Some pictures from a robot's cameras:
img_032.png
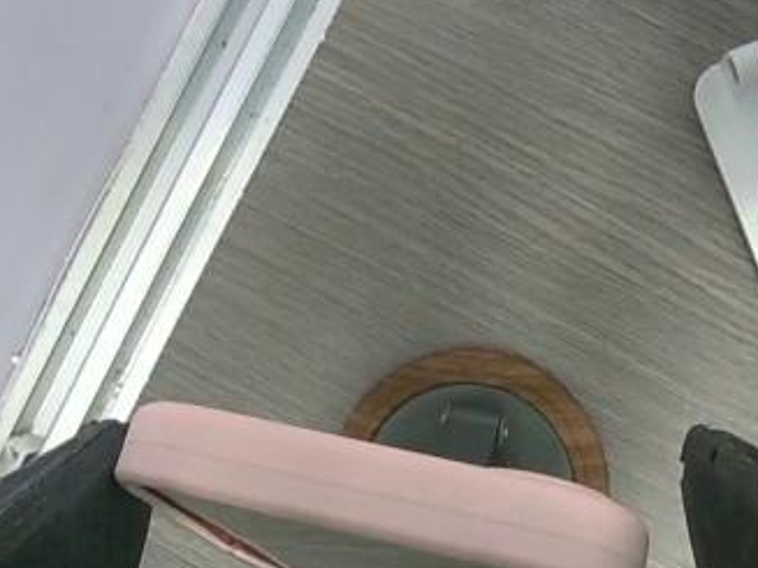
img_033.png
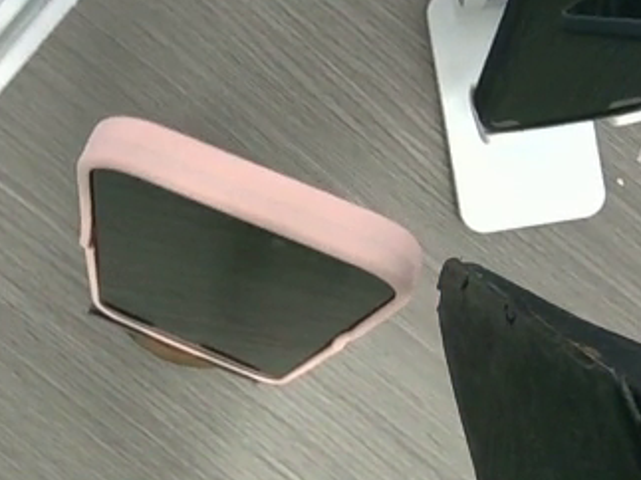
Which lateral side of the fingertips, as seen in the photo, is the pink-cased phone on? Left.
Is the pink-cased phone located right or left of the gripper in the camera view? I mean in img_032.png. Right.
